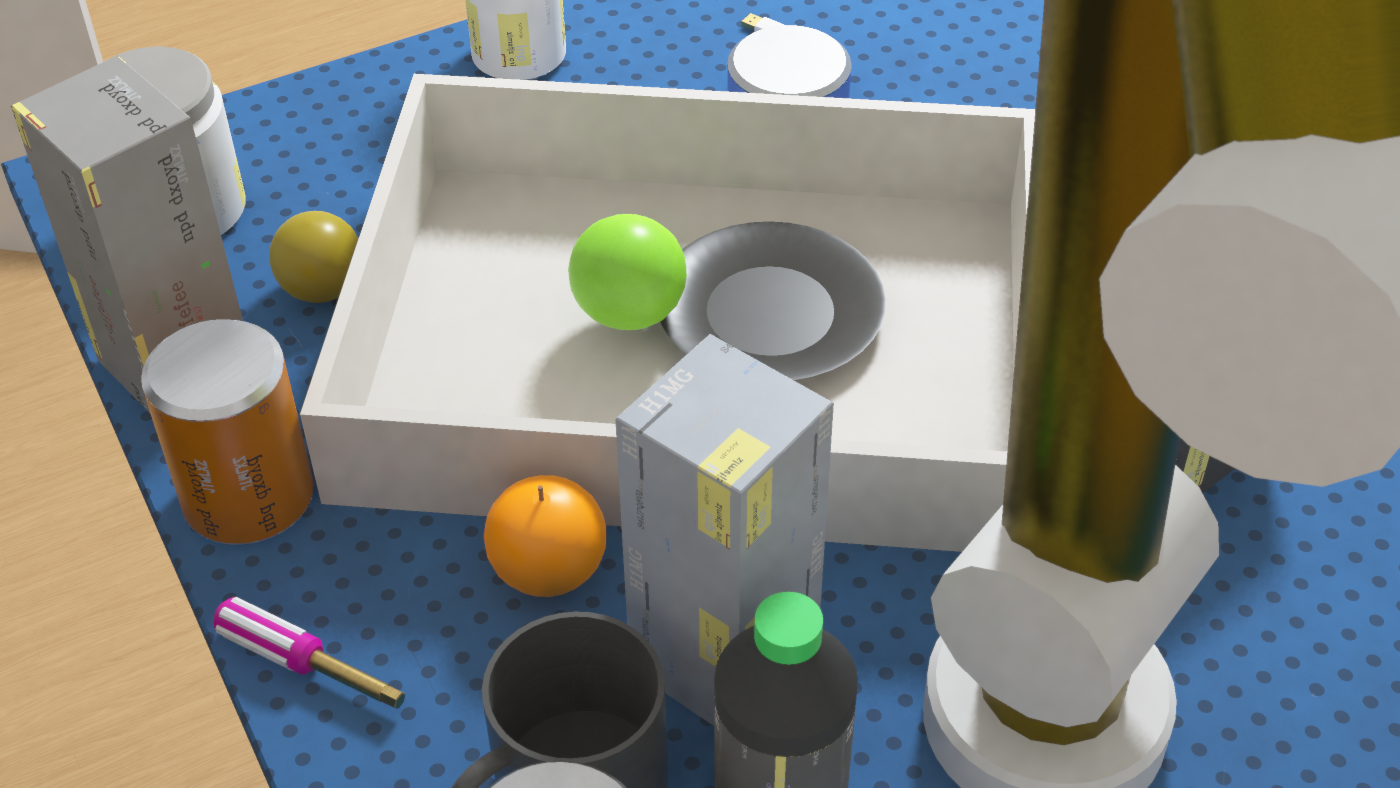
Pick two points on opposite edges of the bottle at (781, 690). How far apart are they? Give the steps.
True size ~ 6.4 cm
Opposite edges: (715, 690), (856, 690)
Size in pixels = 856 - 715 = 141 px
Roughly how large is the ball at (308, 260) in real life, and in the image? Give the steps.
True size ~ 5.4 cm
Opposite edges: (296, 297), (324, 212)
Size in pixels = sqrt((324 - 296)**2 + (297 - 212)**2) = 89 px
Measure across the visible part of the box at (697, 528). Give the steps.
True size ~ 9.9 cm
Opposite edges: (621, 524), (824, 537)
Size in pixels = sqrt((824 - 621)**2 + (537 - 524)**2) = 203 px
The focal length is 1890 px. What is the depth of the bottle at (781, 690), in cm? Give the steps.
Distance = focal length * true size / size in pixels = 1890 * 6.4 / 141 = 85.8 cm
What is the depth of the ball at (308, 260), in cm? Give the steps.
Distance = focal length * true size / size in pixels = 1890 * 5.4 / 89 = 114.7 cm
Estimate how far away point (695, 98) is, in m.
1.200
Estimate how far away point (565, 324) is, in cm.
116.4
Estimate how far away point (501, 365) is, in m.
1.140
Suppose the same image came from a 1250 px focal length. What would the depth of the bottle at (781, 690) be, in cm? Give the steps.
Distance = focal length * true size / size in pixels = 1250 * 6.4 / 141 = 56.7 cm
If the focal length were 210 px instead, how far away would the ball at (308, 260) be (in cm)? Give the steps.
Distance = focal length * true size / size in pixels = 210 * 5.4 / 89 = 12.7 cm
